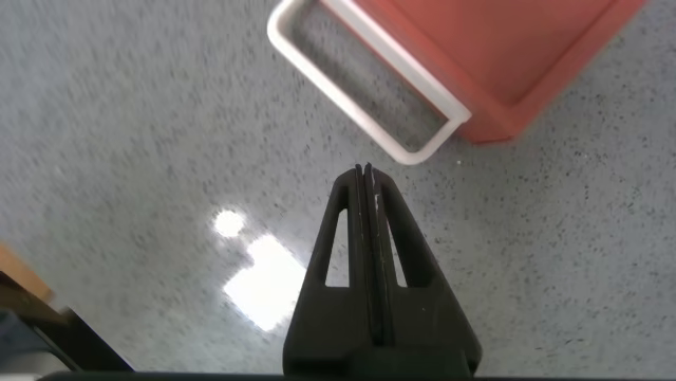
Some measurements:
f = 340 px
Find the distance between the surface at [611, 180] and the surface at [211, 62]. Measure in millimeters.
about 344 millimeters
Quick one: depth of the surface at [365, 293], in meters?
about 0.079 meters
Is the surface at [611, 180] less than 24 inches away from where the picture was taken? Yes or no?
yes
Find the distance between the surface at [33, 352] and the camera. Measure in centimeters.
about 35.9 centimeters
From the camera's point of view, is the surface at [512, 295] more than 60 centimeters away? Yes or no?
no
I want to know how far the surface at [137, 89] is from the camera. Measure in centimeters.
about 28.8 centimeters
